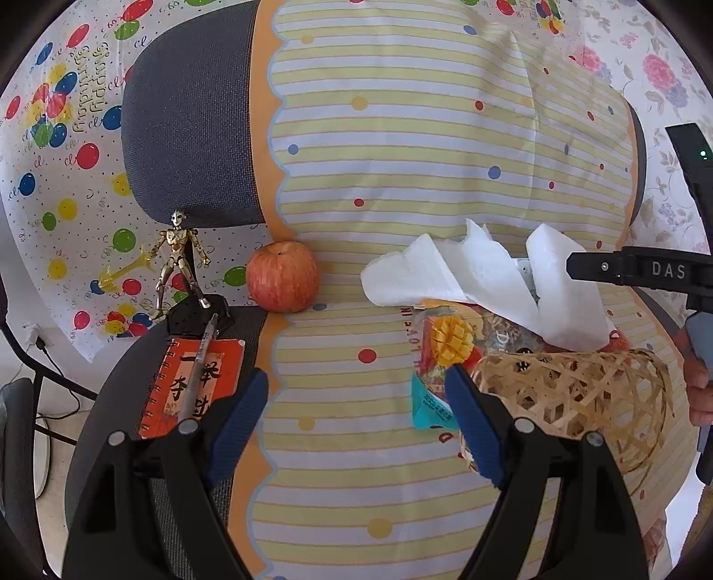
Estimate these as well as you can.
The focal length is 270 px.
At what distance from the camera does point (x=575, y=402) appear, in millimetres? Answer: Approximately 96 mm
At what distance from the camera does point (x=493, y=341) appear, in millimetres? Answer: Approximately 195 mm
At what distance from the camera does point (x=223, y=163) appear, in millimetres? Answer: Approximately 216 mm
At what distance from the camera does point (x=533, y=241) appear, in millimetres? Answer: Approximately 199 mm
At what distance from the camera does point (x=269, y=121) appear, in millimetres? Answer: Approximately 201 mm
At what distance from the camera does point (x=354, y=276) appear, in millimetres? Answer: Approximately 313 mm
